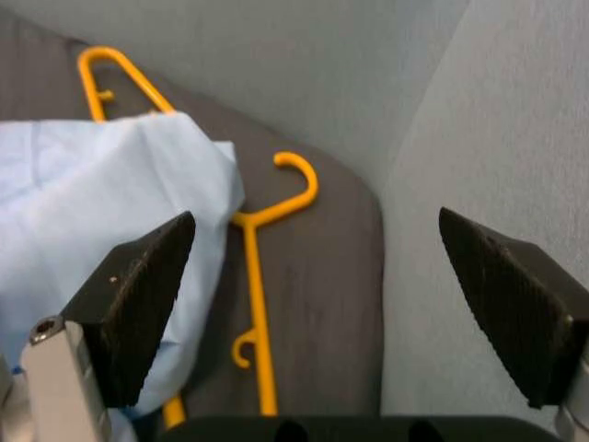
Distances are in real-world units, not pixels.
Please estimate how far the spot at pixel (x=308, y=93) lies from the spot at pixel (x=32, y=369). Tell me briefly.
roughly 359 mm
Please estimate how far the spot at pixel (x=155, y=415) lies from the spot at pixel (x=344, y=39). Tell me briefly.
roughly 324 mm
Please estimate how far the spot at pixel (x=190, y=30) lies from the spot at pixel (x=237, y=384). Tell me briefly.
roughly 322 mm
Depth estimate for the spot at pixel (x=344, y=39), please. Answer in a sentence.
It's roughly 333 mm from the lens.
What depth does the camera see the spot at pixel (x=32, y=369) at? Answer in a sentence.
It's about 61 mm away.
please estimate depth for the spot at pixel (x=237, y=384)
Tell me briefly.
Roughly 233 mm from the viewpoint.
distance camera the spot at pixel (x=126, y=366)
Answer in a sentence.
I'd estimate 75 mm.
